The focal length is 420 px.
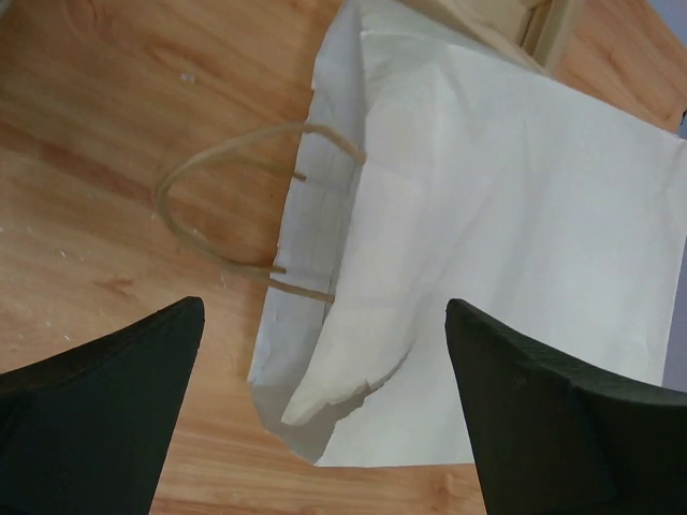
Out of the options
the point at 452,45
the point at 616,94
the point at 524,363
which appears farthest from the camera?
the point at 616,94

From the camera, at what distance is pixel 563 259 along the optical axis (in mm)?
289

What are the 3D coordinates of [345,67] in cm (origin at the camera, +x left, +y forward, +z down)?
(-0.4, 32.7, -14.8)

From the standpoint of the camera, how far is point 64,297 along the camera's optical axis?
26.6 cm

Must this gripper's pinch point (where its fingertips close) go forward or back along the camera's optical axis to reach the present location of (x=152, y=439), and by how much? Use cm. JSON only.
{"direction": "back", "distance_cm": 3.9}

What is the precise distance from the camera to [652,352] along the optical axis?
329 mm

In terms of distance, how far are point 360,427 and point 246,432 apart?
0.132 m

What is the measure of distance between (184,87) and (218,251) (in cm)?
11.6

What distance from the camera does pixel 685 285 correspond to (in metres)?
0.499

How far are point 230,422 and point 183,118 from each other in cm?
22.6

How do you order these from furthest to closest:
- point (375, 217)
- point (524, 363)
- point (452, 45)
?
point (452, 45) → point (375, 217) → point (524, 363)

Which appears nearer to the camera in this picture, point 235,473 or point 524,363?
point 524,363

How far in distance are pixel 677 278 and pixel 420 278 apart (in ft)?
0.799

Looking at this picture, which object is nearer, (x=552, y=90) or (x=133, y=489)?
(x=133, y=489)

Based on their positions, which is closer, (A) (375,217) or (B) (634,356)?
(A) (375,217)

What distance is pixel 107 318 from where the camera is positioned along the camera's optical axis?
10.93 inches

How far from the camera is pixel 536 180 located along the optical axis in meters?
0.275

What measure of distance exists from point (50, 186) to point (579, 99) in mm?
353

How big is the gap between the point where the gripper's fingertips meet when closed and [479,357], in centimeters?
5.7

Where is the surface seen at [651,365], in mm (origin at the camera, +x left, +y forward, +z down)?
(-248, 330, 88)

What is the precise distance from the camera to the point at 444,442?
25.4cm

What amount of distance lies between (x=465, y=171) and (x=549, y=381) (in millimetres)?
194

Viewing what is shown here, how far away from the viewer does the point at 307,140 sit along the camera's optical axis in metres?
0.322

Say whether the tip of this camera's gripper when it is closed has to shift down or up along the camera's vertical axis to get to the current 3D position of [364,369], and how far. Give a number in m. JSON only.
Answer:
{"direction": "down", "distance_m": 0.046}

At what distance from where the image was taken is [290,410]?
0.806 feet

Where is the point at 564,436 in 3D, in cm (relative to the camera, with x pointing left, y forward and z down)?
(-3.9, 7.2, 3.2)

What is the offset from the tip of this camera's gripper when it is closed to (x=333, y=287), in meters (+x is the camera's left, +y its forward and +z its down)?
(-0.002, 0.080, -0.002)
